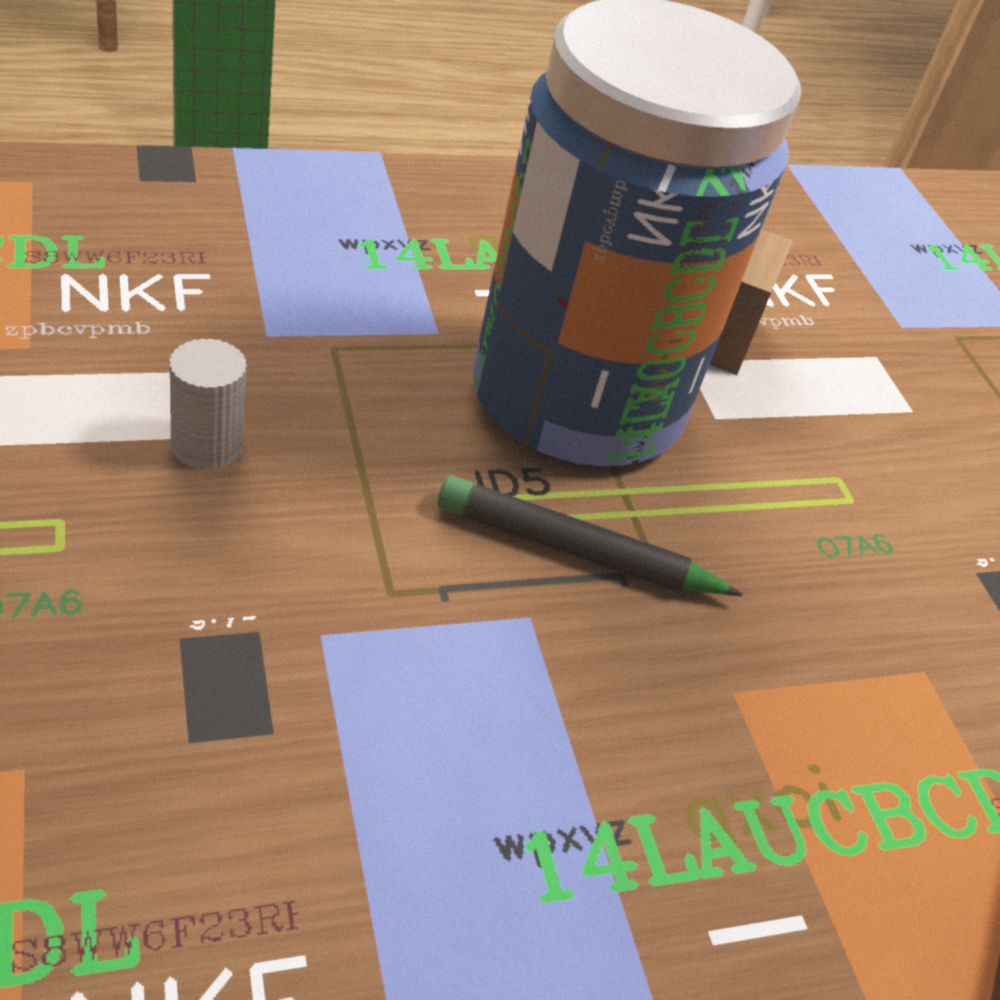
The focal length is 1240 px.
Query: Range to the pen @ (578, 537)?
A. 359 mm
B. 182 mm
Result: A.
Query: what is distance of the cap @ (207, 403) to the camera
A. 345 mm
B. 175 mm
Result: A.
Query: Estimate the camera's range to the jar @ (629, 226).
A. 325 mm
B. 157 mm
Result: A.
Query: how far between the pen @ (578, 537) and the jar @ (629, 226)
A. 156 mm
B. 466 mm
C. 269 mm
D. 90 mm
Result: D.
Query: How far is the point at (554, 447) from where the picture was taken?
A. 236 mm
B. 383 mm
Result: B.
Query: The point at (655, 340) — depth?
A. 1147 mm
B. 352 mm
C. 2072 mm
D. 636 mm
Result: B.
